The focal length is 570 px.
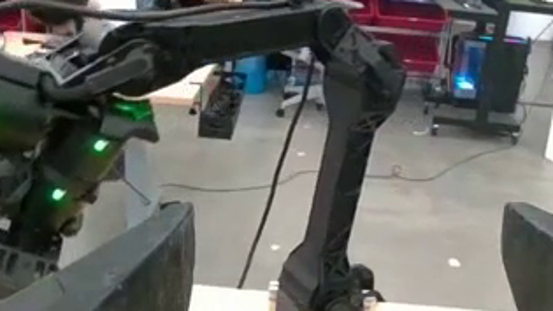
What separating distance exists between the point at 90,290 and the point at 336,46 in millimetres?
487

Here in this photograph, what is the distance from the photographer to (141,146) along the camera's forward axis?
254.4cm

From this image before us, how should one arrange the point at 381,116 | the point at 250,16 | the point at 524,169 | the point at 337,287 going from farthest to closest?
the point at 524,169 > the point at 337,287 > the point at 381,116 > the point at 250,16

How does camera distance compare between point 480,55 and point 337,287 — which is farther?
point 480,55

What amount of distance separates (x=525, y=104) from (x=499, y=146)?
0.954m

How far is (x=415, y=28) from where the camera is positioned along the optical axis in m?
4.545

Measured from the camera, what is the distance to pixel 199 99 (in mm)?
2055

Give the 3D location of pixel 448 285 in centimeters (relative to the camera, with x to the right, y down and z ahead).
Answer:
(73.6, 55.3, 241.5)

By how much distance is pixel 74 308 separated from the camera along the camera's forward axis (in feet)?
0.222

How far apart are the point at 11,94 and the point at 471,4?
4.072 m

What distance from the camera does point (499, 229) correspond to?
9.457 feet

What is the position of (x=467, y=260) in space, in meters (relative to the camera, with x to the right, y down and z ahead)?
(0.881, 0.483, 2.593)

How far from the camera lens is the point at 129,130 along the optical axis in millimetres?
445

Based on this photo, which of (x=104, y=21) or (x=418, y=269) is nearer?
(x=104, y=21)

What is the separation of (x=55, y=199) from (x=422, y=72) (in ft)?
14.948

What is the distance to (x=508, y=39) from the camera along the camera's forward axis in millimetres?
4001

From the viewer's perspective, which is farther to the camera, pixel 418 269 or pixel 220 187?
pixel 220 187

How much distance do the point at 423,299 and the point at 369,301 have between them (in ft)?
5.227

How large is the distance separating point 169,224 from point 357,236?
8.794 feet

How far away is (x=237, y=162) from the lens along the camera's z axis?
3.355 metres

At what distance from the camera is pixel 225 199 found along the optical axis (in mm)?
2938

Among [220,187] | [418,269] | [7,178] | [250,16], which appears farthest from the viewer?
[220,187]

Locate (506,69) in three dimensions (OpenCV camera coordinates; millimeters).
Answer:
(1690, -633, 4073)
